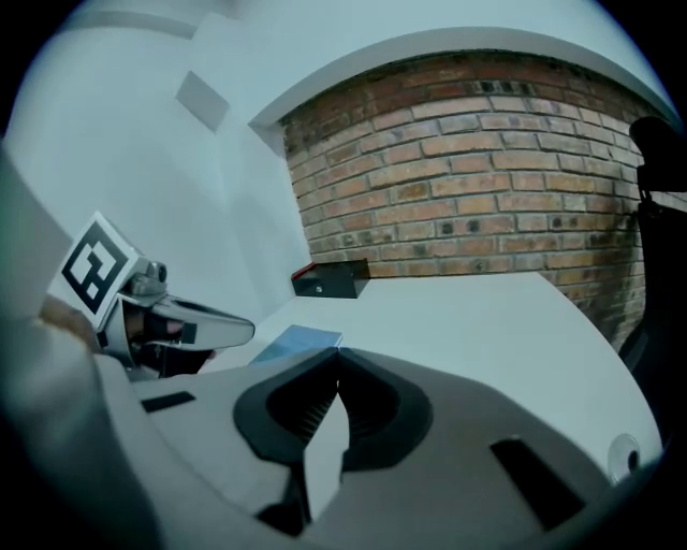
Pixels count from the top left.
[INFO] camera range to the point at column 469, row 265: 0.422 metres
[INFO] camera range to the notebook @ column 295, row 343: 0.320 metres
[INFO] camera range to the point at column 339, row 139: 0.457 metres
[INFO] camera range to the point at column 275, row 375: 0.064 metres
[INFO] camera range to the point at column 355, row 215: 0.531 metres
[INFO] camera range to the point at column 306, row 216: 0.618 metres
